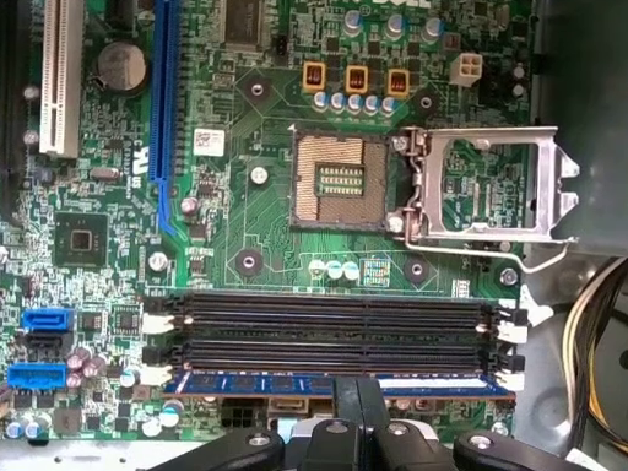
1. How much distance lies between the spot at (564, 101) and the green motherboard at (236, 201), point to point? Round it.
around 15 centimetres
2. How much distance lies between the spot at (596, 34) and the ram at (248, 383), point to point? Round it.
around 20 centimetres
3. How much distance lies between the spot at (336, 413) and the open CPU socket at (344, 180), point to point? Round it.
around 11 centimetres
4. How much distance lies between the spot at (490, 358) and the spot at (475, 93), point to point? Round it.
around 12 centimetres
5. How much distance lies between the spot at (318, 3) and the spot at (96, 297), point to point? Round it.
around 16 centimetres
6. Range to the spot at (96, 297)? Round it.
around 21 centimetres
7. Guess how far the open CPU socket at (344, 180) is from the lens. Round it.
around 21 centimetres
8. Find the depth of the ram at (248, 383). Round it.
around 20 centimetres
